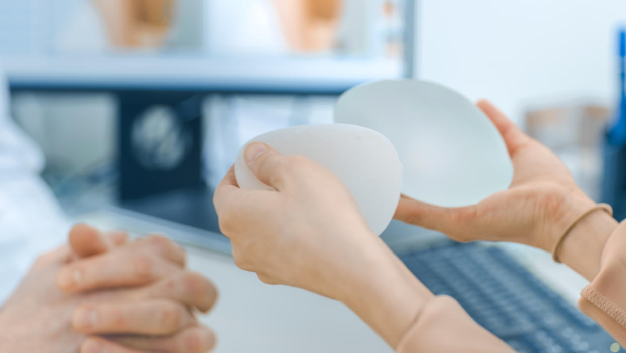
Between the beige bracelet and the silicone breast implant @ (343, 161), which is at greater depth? The beige bracelet is deeper.
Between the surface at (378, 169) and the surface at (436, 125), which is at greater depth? The surface at (436, 125) is deeper.
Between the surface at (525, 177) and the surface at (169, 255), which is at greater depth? The surface at (169, 255) is deeper.
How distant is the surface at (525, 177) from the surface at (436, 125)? It's about 149 mm.
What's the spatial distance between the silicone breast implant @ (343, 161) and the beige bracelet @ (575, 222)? Just about 247 mm.
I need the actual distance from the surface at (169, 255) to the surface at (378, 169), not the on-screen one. roughly 415 mm
